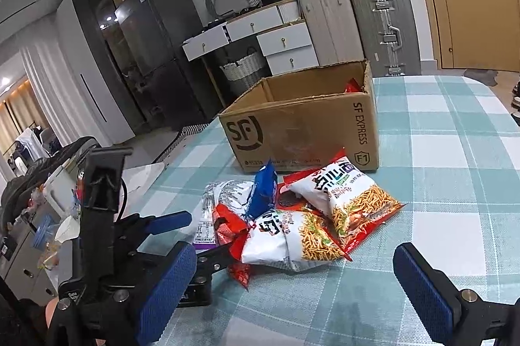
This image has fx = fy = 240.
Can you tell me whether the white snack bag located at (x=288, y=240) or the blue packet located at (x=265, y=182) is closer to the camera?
the white snack bag
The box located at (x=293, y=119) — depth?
29.7cm
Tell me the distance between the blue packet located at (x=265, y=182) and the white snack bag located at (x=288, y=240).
8.2cm
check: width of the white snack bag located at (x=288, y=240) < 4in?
yes
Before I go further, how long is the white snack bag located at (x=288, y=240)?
8.4cm
